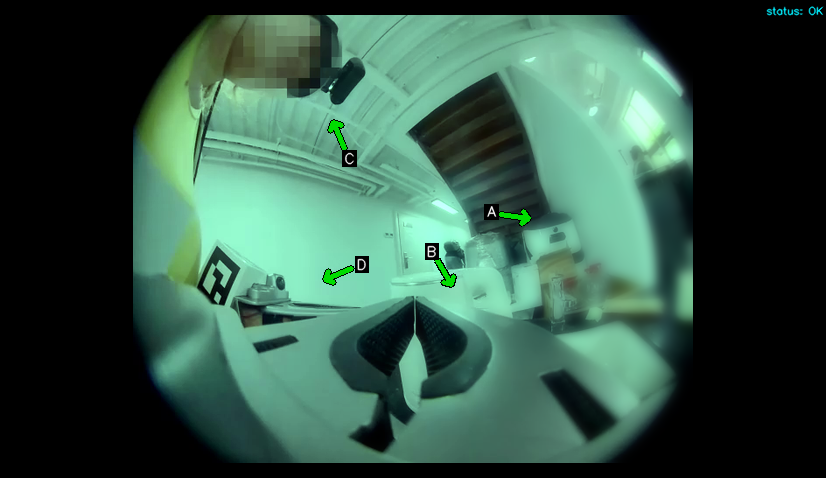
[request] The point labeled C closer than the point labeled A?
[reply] yes
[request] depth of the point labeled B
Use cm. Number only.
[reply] 18
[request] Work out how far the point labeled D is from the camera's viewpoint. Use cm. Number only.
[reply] 169
